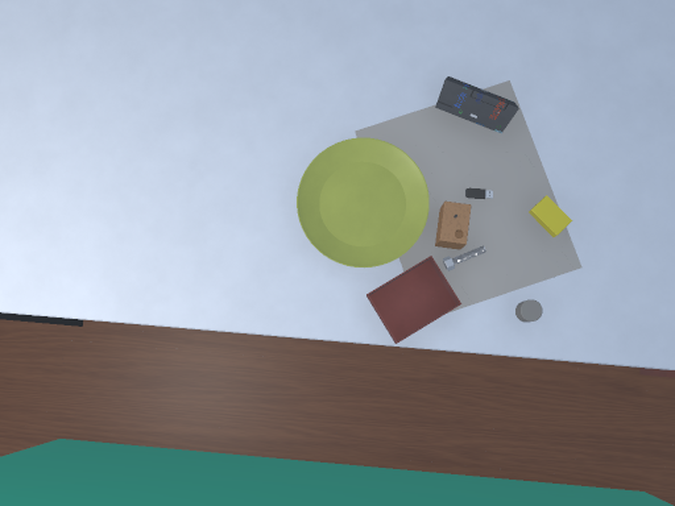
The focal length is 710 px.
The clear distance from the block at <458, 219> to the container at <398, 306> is 2.2 centimeters.
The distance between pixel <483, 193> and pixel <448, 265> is 13.1 centimeters.
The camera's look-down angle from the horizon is 82 degrees.
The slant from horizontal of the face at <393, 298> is 0 degrees.
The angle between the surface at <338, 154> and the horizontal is 24 degrees.
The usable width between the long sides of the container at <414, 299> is 8.2 centimeters.
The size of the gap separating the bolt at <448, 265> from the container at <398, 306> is 1.3 centimeters.
